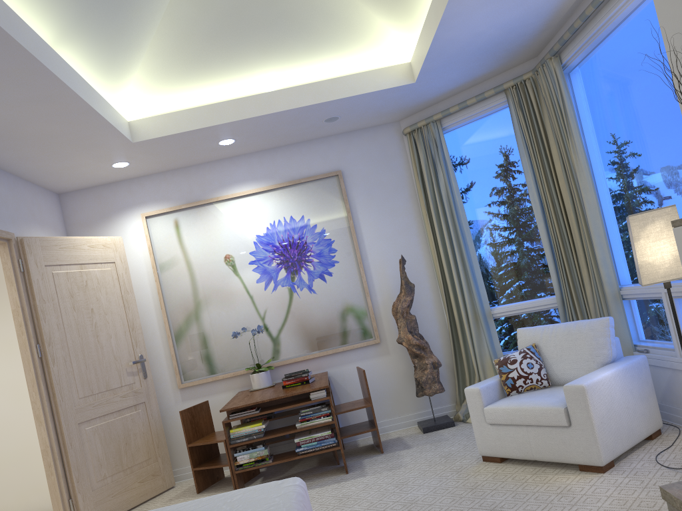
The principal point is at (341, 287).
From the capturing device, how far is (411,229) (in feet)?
16.1

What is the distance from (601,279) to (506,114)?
4.71 ft

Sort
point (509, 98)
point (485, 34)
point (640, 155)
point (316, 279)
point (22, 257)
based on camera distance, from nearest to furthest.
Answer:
point (640, 155) → point (485, 34) → point (22, 257) → point (509, 98) → point (316, 279)

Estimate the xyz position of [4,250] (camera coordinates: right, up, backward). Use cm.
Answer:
(-221, 24, -388)

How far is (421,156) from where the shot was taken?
476 cm

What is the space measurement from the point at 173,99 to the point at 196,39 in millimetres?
492

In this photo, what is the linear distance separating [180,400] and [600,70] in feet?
12.6

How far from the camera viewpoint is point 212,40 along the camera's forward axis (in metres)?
3.81

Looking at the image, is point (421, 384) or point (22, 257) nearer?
point (22, 257)

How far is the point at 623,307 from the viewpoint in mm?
3738

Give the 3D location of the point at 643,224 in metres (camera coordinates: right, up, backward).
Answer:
(1.32, 0.27, -2.58)

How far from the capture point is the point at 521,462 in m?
3.37

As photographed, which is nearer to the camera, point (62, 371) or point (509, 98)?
point (62, 371)

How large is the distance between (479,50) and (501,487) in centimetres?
266

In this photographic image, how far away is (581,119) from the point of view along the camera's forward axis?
153 inches

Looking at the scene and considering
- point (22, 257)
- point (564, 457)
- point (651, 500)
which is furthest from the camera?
point (22, 257)

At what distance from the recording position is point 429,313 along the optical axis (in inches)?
192

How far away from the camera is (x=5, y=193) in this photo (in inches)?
156

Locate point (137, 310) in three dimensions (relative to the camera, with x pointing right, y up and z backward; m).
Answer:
(-1.61, -0.18, -4.66)

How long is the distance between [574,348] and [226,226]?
284 centimetres

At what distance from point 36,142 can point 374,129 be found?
255 cm

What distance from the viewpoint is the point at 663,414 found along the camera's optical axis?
139 inches

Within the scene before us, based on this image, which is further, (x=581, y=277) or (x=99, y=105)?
(x=581, y=277)
